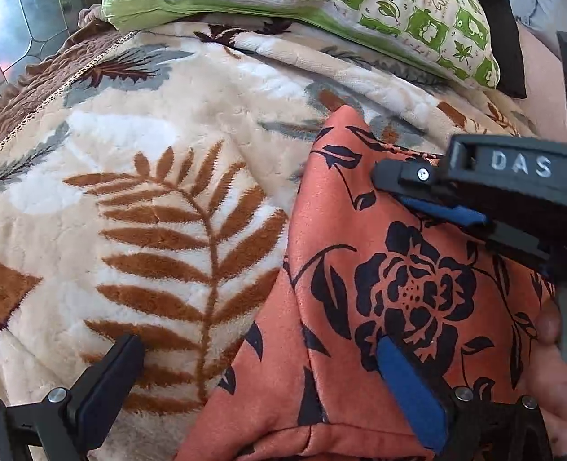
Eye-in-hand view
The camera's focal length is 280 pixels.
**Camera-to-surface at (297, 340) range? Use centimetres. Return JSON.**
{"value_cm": 9.4}

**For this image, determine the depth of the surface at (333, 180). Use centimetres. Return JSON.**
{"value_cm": 12.4}

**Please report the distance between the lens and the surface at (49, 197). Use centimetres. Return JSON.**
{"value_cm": 13.0}

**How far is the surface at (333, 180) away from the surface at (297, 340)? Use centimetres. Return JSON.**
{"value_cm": 7.2}

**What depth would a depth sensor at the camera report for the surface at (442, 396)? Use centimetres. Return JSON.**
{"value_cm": 6.2}

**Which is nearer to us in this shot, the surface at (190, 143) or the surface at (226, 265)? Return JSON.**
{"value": "surface at (226, 265)"}

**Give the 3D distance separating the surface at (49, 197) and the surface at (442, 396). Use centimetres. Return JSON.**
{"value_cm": 22.4}

